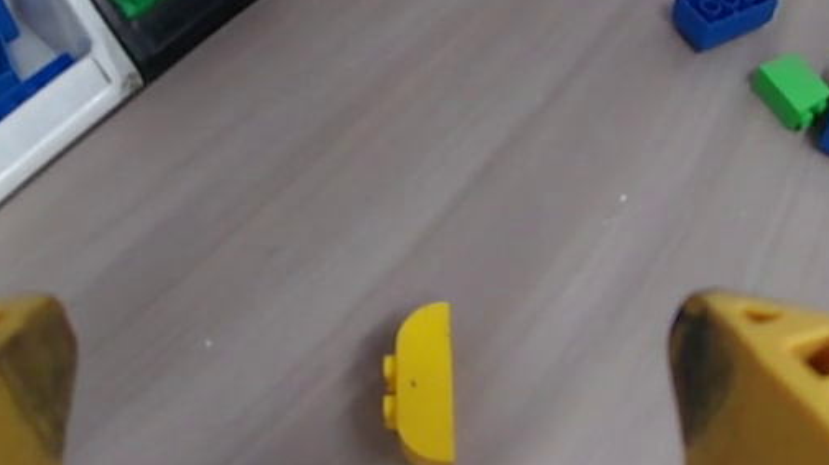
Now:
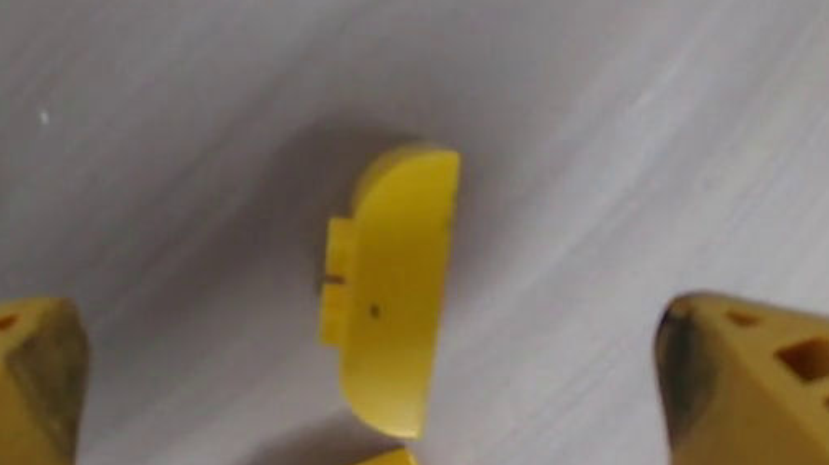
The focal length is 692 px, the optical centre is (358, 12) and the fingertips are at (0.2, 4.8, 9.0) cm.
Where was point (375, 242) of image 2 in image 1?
[408, 350]
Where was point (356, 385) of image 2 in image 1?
[408, 428]
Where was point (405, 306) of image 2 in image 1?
[431, 378]
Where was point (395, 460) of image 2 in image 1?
out of view
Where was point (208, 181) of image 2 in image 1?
[312, 368]
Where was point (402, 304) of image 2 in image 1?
[429, 377]
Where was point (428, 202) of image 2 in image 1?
[434, 326]
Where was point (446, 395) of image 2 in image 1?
out of view
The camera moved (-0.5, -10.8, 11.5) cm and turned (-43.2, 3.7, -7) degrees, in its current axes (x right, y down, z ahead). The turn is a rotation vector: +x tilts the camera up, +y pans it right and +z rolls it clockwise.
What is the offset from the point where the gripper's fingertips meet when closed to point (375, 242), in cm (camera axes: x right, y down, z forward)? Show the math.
Match in image 1: (408, 350)
Lens distortion: too large to triangulate
Depth ~ 12.8 cm
Right of the camera ~ 0.3 cm
Down from the camera ~ 4.5 cm
From the fingertips = (right, down, depth) - fingertips = (0.3, 4.5, 12.8) - (0.2, 4.8, 9.0) = (0.1, -0.3, 3.8) cm
Would closing now pinch that exact spot? no
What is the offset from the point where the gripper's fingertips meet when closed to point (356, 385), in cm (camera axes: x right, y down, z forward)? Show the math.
Match in image 1: (408, 428)
Lens distortion: too large to triangulate
Depth ~ 12.4 cm
Right of the camera ~ -0.1 cm
Down from the camera ~ 7.6 cm
From the fingertips = (right, down, depth) - fingertips = (-0.1, 7.6, 12.4) - (0.2, 4.8, 9.0) = (-0.3, 2.8, 3.4) cm
Would closing now pinch that exact spot? no
